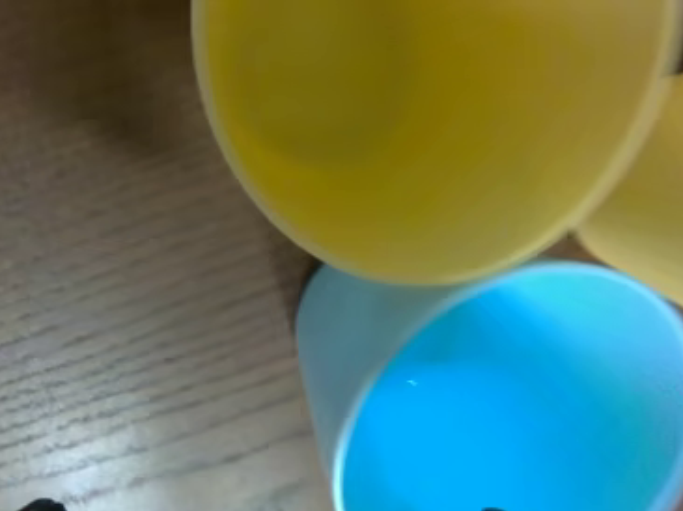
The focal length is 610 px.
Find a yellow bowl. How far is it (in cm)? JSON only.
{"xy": [432, 122], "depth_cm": 15.1}
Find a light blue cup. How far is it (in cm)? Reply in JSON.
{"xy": [506, 390], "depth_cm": 17.0}
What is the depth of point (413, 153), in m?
0.154
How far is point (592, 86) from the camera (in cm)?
10.3
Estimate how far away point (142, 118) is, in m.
0.162
